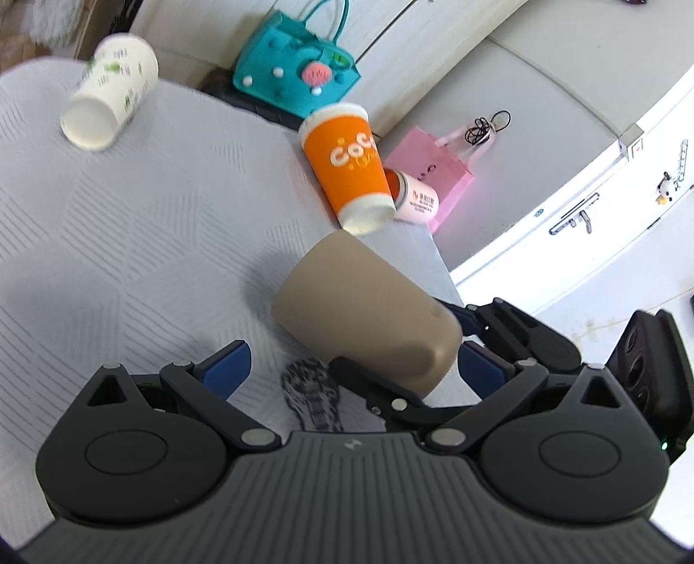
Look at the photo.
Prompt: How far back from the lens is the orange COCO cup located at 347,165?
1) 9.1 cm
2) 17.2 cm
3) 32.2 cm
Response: 3)

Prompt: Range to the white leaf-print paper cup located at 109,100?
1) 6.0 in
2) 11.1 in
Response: 1)

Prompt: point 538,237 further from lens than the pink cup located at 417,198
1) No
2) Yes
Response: 2)

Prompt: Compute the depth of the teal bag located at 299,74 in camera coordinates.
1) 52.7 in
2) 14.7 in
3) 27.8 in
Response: 3)

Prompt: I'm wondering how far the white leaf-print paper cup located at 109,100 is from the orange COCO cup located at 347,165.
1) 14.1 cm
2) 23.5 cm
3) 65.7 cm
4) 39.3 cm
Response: 2)

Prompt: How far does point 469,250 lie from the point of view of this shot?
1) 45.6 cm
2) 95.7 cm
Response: 2)

